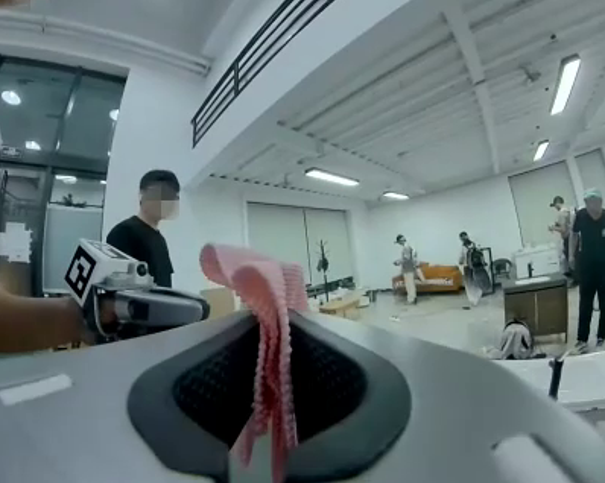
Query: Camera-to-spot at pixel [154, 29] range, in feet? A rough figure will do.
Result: 8
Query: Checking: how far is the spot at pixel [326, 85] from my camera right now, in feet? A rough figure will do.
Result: 5
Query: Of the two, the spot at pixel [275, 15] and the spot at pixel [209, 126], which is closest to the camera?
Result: spot at pixel [275, 15]
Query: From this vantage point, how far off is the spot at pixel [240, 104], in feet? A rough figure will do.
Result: 7
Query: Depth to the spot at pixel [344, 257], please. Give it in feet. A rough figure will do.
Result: 22
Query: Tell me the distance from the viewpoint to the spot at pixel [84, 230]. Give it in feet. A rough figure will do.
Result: 8
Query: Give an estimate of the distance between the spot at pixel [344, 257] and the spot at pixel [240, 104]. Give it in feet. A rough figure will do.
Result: 18
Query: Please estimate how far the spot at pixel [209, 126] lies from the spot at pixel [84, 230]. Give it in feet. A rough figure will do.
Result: 8
